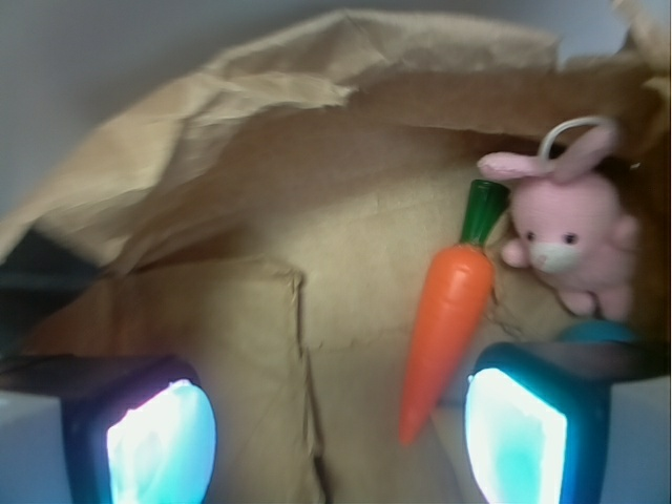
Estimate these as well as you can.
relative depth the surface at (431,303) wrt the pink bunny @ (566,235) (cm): 3.5
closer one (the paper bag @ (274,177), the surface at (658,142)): surface at (658,142)
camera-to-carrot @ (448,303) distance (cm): 15.3
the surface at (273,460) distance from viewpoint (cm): 16.9
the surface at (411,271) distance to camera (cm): 17.1
